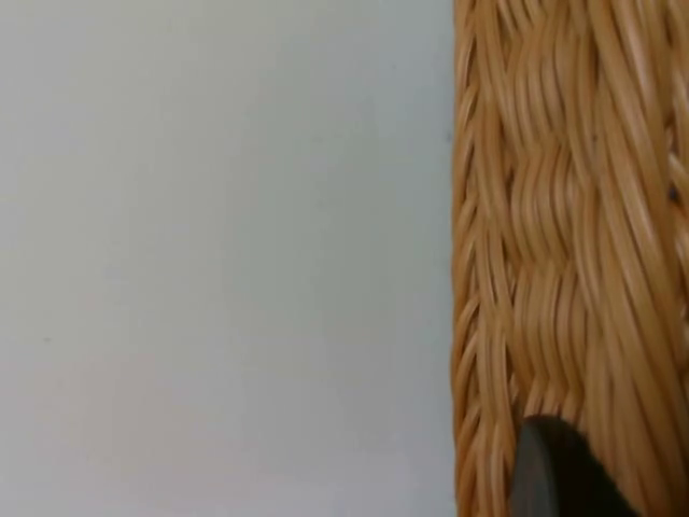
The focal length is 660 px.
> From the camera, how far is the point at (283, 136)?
0.259 m.
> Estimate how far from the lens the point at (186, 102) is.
0.245 m.
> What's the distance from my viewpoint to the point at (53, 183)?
0.220 m.
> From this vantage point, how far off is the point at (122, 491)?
0.221 m.
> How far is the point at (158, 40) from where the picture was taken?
0.243 m.
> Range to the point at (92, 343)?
0.221 m.
